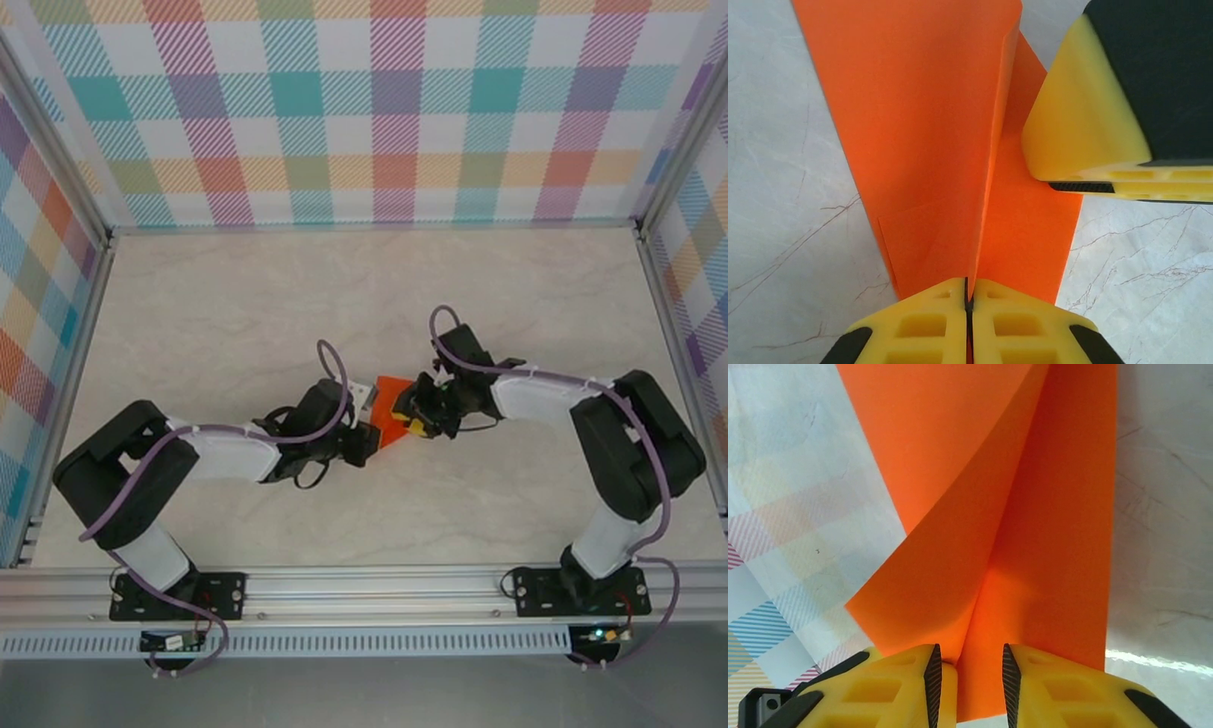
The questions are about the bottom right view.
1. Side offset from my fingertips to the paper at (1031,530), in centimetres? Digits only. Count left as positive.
-1.6
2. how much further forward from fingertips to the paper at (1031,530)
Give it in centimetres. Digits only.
0.7
